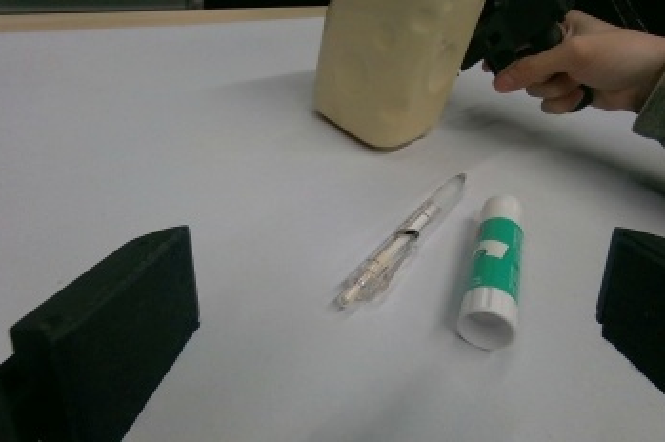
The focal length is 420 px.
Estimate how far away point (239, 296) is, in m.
0.183
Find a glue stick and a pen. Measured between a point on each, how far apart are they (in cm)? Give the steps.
Glue stick: at (486, 317), depth: about 18.0 cm
Pen: at (366, 282), depth: about 19.6 cm
Offset in the image plane: about 5.3 cm
Depth offset = 19.6 - 18.0 = 1.6 cm
Straight-line distance = sqrt(offset in the image plane^2 + depth offset^2) = sqrt(5.3^2 + 1.6^2) = 5.5 cm
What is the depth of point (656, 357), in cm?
7.2
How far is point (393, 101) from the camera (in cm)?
27.7
